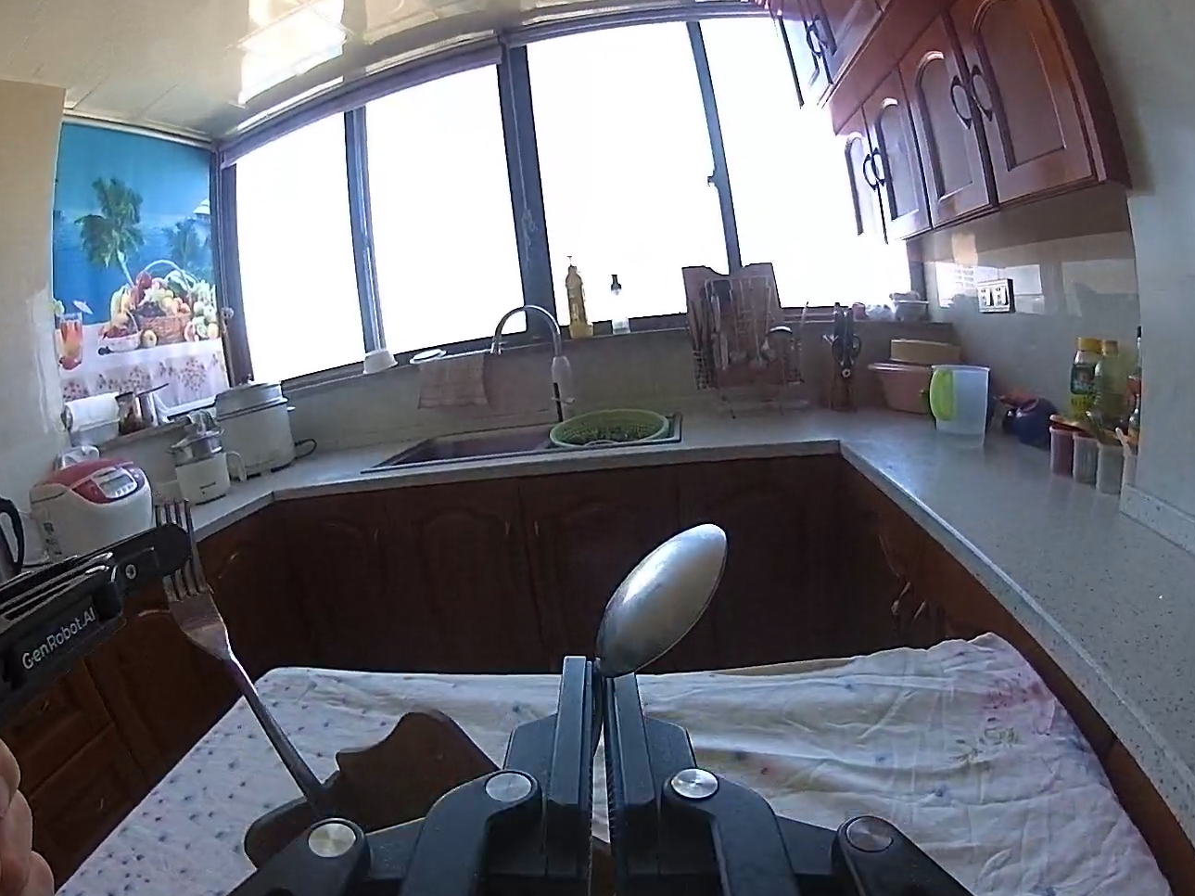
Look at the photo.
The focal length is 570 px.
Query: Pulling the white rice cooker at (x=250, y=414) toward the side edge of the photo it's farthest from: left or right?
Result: right
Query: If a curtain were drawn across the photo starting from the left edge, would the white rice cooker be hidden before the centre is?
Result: yes
